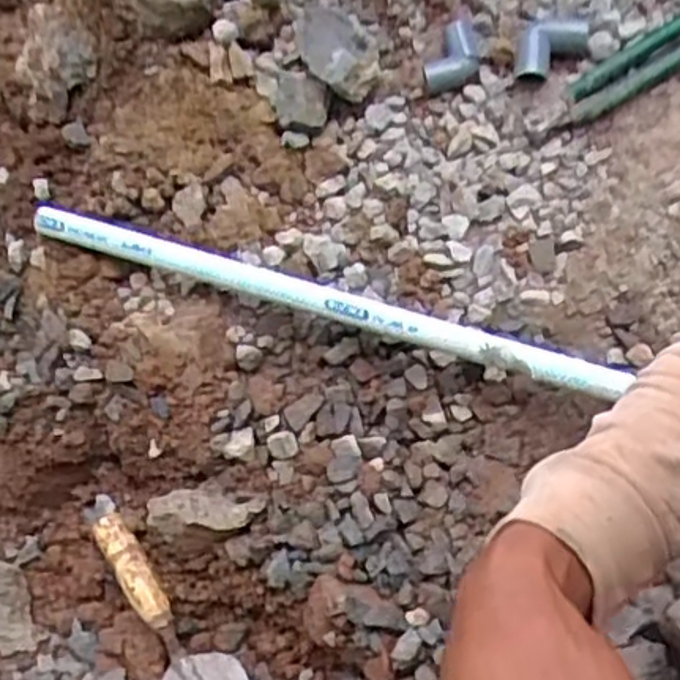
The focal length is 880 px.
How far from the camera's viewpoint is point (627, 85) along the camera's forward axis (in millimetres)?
861

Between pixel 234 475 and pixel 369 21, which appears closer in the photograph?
pixel 234 475

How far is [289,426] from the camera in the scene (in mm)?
820

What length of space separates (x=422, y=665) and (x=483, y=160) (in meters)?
0.484

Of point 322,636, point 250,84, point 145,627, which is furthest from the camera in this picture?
point 250,84

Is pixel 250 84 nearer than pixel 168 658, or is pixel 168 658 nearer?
pixel 168 658

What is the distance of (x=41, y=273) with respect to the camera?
2.898 ft

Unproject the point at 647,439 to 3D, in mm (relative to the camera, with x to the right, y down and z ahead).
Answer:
(128, 41, 364)

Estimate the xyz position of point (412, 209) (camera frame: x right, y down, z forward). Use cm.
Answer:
(7.1, -12.8, 87.1)

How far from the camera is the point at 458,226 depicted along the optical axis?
87.0cm

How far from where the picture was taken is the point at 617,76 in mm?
867

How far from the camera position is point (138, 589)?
0.807m

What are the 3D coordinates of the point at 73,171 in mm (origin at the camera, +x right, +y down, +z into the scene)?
(-267, -169, 903)

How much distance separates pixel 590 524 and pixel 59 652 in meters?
0.686

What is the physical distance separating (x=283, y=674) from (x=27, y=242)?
1.613 feet

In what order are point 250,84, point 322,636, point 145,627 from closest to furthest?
point 322,636 < point 145,627 < point 250,84

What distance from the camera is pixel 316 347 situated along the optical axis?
2.785ft

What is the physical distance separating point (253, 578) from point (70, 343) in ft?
0.938

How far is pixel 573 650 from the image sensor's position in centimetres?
28.3

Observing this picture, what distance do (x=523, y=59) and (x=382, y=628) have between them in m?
0.566

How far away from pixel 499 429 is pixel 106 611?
1.370ft

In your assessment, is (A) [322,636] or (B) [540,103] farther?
(B) [540,103]

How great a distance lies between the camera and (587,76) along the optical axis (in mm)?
881
